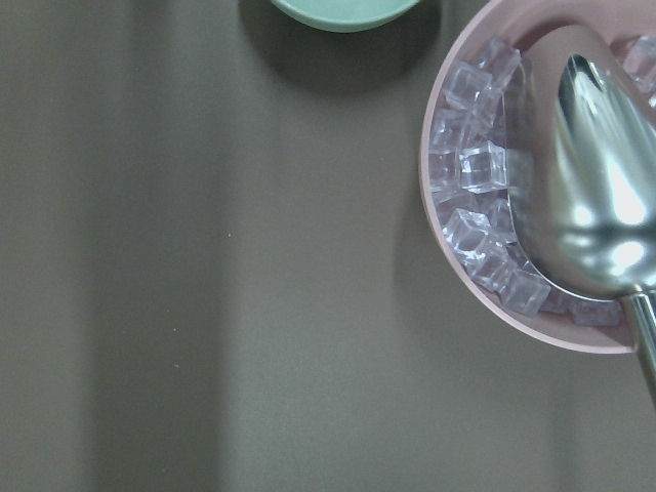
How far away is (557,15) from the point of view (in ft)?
0.854

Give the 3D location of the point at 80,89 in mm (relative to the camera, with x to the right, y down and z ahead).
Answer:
(-165, -102, 313)

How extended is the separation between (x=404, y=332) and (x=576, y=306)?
0.365 ft

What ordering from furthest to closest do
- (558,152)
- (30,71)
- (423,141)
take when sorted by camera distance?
1. (30,71)
2. (558,152)
3. (423,141)

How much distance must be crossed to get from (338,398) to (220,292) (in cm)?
11.0

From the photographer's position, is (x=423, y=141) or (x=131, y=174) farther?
(x=131, y=174)

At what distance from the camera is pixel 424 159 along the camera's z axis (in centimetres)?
22.8

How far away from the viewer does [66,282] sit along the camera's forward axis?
319mm

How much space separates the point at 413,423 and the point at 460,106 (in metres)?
0.216

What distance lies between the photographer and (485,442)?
0.338 meters

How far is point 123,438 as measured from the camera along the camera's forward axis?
32.6cm

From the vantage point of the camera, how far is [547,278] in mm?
255

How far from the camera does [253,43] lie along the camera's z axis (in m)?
0.316

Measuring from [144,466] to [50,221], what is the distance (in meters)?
0.179

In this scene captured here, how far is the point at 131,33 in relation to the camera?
313 millimetres

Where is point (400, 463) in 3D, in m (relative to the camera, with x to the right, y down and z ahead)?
(0.050, 0.156, 0.336)

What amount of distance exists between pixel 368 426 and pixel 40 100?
12.32 inches

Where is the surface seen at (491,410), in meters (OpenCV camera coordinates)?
(0.115, 0.118, 0.337)

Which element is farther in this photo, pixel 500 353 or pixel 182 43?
pixel 500 353

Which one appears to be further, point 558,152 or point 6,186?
point 6,186

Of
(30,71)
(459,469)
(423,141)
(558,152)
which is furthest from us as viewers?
(459,469)

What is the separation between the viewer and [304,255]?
0.325 metres

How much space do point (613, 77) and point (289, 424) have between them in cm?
29.0
